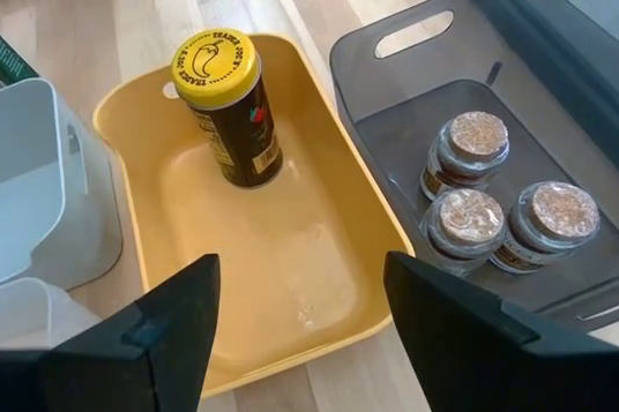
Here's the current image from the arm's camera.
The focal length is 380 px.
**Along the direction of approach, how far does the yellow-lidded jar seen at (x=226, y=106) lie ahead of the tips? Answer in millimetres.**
approx. 116 mm

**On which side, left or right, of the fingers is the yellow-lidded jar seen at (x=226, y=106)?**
left

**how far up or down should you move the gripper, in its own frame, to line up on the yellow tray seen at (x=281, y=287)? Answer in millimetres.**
down: 84 mm

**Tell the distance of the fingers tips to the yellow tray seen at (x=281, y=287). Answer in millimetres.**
approx. 150 mm

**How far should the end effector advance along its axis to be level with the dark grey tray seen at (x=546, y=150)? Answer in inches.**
approx. 6.6 in

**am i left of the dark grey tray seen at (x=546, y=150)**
yep

